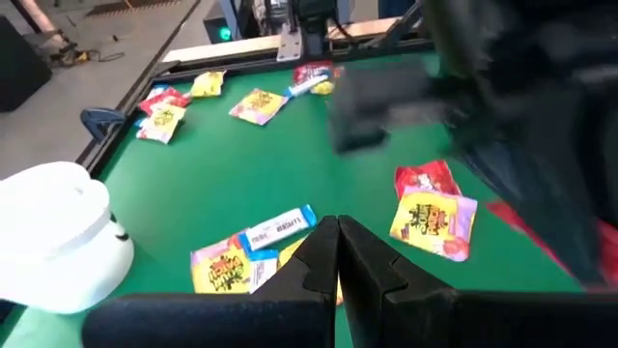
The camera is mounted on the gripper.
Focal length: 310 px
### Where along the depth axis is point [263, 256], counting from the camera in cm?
Maybe 34.4 cm.

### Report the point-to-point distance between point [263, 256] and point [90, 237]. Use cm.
I'd say 17.1 cm.

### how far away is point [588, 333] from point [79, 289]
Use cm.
My estimate is 41.1 cm.

